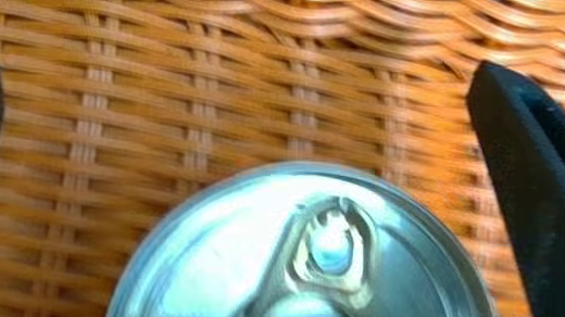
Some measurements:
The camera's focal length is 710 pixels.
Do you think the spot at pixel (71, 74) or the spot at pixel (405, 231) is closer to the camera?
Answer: The spot at pixel (405, 231)
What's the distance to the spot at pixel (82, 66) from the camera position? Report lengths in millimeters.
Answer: 152 mm
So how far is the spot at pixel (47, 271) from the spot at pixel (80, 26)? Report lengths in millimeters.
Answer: 54 mm
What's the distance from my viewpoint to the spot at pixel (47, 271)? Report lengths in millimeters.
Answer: 148 mm
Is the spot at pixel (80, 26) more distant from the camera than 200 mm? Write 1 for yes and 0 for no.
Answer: 0
